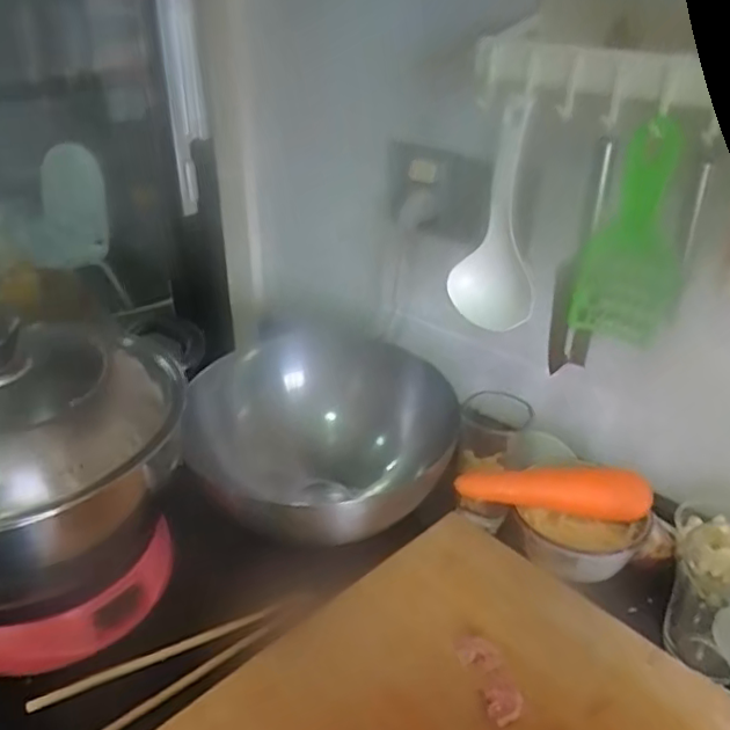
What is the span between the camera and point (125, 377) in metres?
0.62

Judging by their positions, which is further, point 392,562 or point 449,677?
point 392,562

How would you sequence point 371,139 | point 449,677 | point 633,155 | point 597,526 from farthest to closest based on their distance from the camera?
point 371,139 > point 597,526 > point 449,677 > point 633,155

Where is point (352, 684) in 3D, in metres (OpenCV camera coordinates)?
(-0.009, 0.247, 0.535)

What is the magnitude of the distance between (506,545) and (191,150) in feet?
1.93

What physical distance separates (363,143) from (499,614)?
1.869 feet

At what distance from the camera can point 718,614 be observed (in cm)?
58.6

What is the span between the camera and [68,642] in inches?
21.72

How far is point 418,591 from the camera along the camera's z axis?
60.2cm

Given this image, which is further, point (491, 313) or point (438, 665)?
point (491, 313)

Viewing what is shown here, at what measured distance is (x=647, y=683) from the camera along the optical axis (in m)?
0.53

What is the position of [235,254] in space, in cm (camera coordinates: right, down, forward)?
(-17.3, -14.8, 92.3)

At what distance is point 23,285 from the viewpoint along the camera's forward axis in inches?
41.45

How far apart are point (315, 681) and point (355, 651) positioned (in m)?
0.04

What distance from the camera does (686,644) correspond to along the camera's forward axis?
58.8 centimetres

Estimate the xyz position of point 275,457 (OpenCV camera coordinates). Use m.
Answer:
(-0.087, 0.090, 0.673)

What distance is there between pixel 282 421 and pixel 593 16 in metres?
0.46

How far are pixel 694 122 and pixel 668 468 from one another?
1.131 ft

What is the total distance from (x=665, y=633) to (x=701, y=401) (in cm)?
20.2

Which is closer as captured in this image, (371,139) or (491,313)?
(491,313)

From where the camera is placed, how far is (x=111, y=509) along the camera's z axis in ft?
1.73

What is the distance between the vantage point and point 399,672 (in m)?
0.54

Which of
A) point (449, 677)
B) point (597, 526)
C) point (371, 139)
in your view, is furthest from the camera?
point (371, 139)
